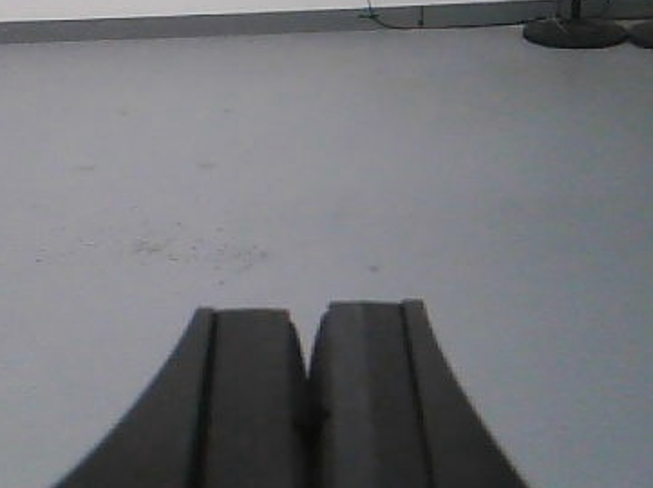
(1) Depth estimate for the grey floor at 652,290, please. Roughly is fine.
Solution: ~189 cm.
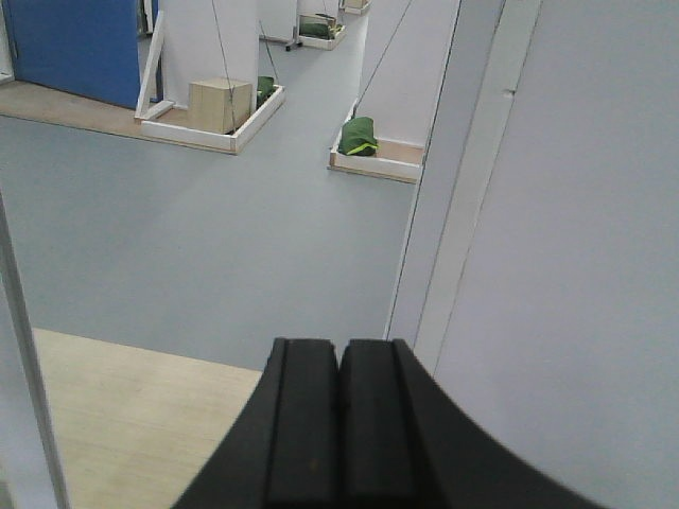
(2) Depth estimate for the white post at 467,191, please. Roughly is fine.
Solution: ~51 cm.
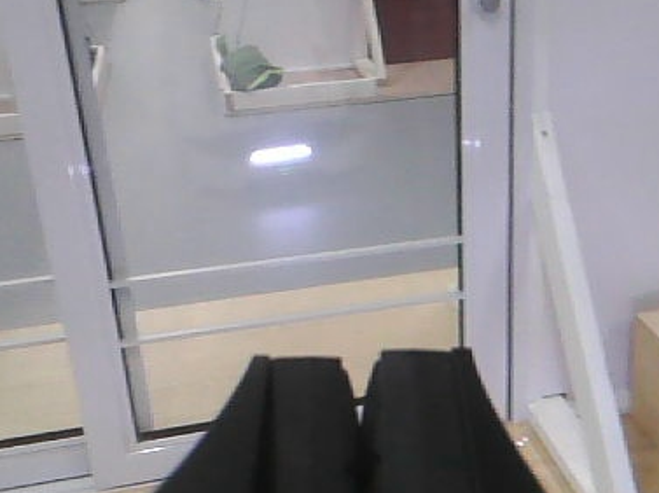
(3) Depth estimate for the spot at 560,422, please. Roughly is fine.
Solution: ~152 cm.
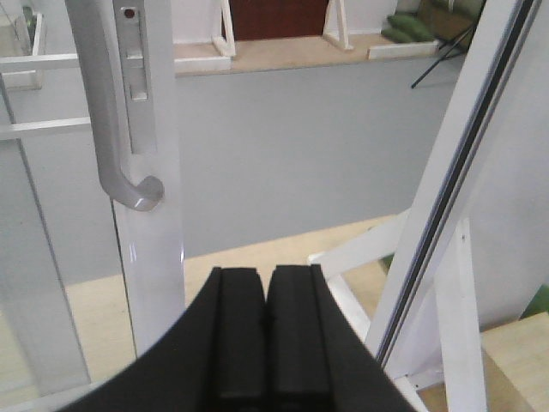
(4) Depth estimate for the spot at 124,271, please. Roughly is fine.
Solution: ~58 cm.
